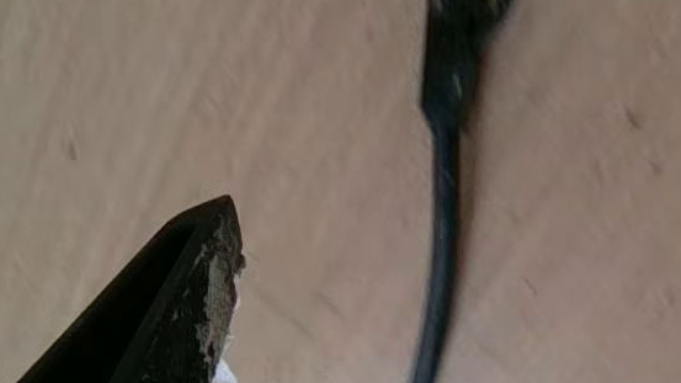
> What depth would a depth sensor at the camera report for the surface at [464, 84]?
a) 3 inches b) 6 inches
b
> So how far is the surface at [25, 150] from the surface at [464, 84]?
a) 7 inches b) 2 inches c) 4 inches d) 12 inches
c
> Camera-wise, the surface at [666, 12] or the surface at [25, 150], which is closer?
a) the surface at [25, 150] b) the surface at [666, 12]
b
> I want to know how far the surface at [374, 138] is from the camera.
a) 10 inches b) 6 inches
b
> Camera-to-surface at [621, 51] range?
a) 9 inches b) 6 inches c) 14 inches
b
